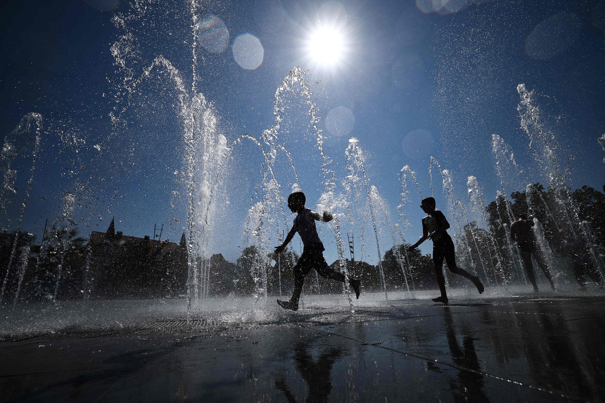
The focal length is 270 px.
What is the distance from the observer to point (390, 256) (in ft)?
144

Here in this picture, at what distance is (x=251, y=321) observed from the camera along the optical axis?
2.96 meters

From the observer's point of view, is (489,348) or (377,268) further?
(377,268)

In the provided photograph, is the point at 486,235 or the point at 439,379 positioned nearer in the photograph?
the point at 439,379

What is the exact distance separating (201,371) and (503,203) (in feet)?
122

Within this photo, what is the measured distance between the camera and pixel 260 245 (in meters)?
9.81

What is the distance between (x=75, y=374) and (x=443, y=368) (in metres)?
1.52

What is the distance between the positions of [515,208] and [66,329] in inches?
1468

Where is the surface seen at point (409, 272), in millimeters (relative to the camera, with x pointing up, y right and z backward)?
(-10856, 16312, -41469)

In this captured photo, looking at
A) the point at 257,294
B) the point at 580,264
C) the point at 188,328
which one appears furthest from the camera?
the point at 257,294

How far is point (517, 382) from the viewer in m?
0.87

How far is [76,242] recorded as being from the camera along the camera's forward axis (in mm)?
28797

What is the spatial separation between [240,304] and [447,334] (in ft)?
25.1

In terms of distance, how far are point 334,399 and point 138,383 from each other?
752 millimetres

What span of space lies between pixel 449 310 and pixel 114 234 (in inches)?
1886

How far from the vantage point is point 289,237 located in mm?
4188

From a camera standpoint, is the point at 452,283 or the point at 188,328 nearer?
the point at 188,328

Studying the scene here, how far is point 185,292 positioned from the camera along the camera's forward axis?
3180cm

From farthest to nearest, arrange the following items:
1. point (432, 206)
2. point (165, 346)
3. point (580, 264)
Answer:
1. point (580, 264)
2. point (432, 206)
3. point (165, 346)

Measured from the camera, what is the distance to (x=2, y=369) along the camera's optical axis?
1.27 meters

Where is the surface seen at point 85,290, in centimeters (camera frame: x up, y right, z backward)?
(-904, -2197, -2752)

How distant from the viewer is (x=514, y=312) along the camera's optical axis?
277 centimetres

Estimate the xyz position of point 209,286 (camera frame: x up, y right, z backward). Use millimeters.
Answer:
(-11288, -12317, -36031)
